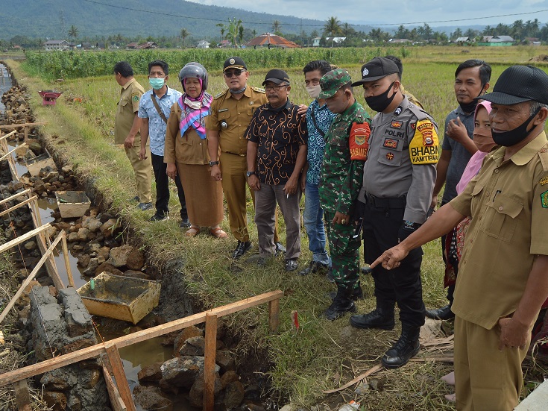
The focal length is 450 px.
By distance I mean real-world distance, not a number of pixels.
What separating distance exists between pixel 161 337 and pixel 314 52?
33874mm

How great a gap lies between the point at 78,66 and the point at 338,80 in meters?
26.4

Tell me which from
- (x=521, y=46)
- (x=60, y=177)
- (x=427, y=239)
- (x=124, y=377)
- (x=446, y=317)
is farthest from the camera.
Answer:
(x=521, y=46)

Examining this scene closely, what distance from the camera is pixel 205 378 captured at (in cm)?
347

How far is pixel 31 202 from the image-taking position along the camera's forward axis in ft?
20.3

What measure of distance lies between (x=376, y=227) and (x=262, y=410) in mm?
1712

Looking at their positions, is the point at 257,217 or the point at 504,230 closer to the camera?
the point at 504,230

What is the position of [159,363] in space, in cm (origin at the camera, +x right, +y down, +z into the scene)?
(-106, 145, 409)

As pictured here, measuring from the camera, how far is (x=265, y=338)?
3691 mm

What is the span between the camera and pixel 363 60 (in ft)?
106

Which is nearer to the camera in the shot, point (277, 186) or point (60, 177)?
point (277, 186)

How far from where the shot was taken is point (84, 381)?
335cm

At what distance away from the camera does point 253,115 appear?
4.23m

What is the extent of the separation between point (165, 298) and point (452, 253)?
320 cm

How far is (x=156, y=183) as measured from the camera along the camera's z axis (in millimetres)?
5880

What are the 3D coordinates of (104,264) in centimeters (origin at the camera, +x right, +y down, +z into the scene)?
(-216, 75, 563)

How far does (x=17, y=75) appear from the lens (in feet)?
89.5

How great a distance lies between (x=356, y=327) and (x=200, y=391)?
1362 millimetres

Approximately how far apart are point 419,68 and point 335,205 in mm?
25318

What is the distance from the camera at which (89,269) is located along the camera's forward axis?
5.77 m

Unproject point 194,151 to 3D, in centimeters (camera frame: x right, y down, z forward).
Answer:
(-88, -61, 498)

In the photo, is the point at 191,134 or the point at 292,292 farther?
the point at 191,134

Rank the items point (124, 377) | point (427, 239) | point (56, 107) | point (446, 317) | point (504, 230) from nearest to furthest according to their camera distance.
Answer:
point (504, 230)
point (427, 239)
point (124, 377)
point (446, 317)
point (56, 107)
